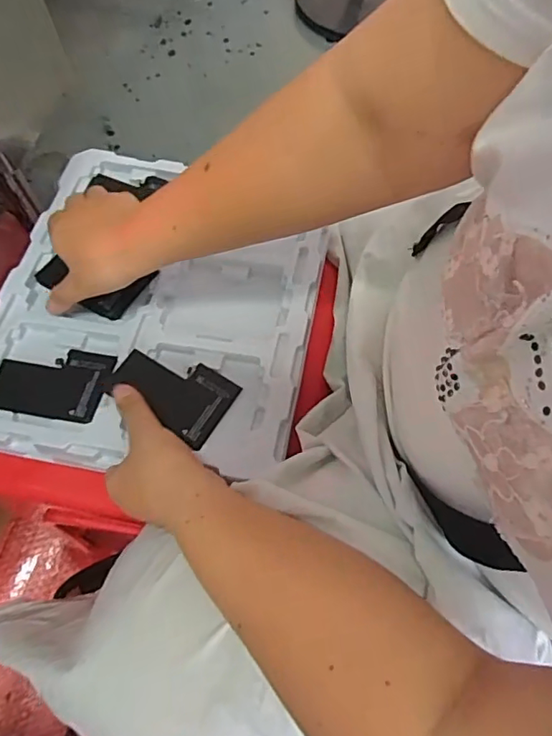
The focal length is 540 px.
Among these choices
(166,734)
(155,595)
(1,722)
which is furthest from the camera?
(1,722)

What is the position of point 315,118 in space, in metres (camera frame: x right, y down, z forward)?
(0.021, -0.129, 0.265)

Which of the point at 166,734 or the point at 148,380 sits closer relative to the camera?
the point at 166,734

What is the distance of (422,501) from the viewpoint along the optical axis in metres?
0.309

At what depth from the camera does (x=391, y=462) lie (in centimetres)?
34.1

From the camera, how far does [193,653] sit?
311 millimetres

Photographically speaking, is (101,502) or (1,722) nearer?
(101,502)

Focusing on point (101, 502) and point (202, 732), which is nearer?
point (202, 732)

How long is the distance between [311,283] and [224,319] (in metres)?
0.086

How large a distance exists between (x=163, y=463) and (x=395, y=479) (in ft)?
0.475

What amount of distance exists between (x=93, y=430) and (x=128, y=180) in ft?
0.894

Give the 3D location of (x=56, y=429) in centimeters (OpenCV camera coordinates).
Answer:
(-17.1, 4.4, 43.7)

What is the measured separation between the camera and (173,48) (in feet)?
4.398

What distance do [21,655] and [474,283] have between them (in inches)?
14.11

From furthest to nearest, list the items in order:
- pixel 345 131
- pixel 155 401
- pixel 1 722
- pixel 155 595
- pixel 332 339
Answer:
pixel 1 722 > pixel 332 339 > pixel 155 401 > pixel 155 595 > pixel 345 131

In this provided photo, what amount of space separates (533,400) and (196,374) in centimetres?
29.8

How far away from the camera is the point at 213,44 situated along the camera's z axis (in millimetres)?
1337

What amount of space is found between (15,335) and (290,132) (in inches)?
12.83

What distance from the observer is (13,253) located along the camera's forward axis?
1.068m

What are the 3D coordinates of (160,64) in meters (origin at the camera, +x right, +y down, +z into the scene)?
(-0.288, -0.773, 1.319)

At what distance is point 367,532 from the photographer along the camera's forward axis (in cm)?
32.6

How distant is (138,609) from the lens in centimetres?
33.0

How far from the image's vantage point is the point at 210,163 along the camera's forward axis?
12.57 inches
